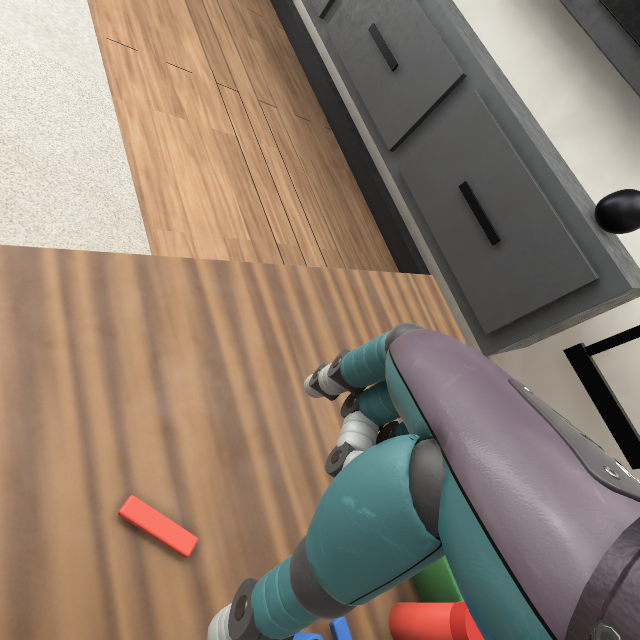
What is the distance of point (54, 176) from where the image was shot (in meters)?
1.226

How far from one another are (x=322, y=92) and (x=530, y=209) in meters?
2.006

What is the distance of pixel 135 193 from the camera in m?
1.384

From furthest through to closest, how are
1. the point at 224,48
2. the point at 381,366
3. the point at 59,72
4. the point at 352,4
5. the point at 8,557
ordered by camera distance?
1. the point at 224,48
2. the point at 352,4
3. the point at 59,72
4. the point at 8,557
5. the point at 381,366

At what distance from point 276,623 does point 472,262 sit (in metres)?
1.353

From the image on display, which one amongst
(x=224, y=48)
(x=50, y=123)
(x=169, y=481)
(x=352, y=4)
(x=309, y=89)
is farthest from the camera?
(x=309, y=89)

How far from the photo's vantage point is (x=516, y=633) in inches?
2.51

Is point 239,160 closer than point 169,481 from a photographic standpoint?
No

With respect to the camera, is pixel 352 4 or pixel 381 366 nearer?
pixel 381 366

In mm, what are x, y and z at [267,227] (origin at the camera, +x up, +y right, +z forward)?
(408, -232, 1766)

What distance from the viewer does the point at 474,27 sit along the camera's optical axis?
2.016 metres

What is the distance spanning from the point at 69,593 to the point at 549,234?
4.264ft

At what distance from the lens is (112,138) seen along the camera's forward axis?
1.437 m

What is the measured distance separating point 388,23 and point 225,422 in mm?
1740

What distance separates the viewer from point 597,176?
5.469 ft

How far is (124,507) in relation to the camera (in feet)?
0.908

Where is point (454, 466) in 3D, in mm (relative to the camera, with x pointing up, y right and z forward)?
(-31, 28, 85)

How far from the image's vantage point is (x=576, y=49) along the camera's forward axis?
170.3cm

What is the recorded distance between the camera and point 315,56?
9.024 feet

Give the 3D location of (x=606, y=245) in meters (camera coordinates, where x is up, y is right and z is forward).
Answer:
(0.208, 0.799, 1.116)

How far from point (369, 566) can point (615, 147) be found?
2.074m

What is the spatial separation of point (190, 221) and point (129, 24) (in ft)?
3.681
